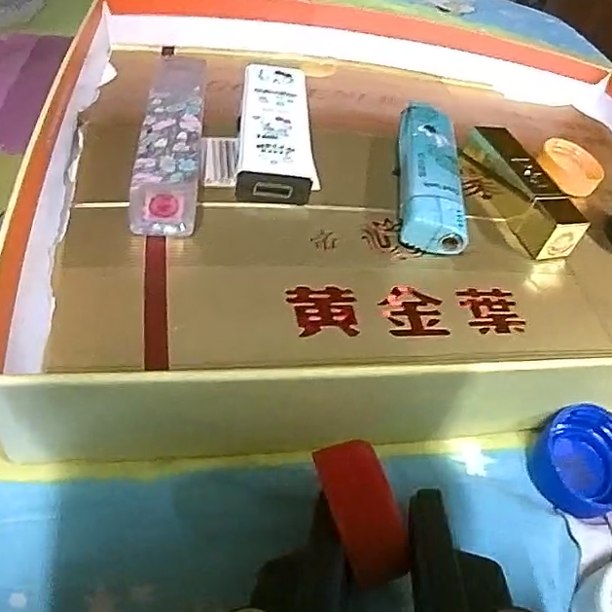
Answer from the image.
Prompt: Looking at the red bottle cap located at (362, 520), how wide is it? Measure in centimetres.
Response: Probably around 1.2 centimetres.

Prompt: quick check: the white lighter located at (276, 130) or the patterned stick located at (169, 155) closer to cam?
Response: The patterned stick, by the look of it.

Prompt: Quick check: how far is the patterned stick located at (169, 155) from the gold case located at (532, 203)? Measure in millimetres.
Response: roughly 127 millimetres

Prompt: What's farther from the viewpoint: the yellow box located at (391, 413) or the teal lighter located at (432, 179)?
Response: The teal lighter is further away.

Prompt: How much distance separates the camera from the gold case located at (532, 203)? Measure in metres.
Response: About 0.209 metres.

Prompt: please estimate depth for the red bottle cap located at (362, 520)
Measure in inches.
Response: Somewhere near 4.1 inches.

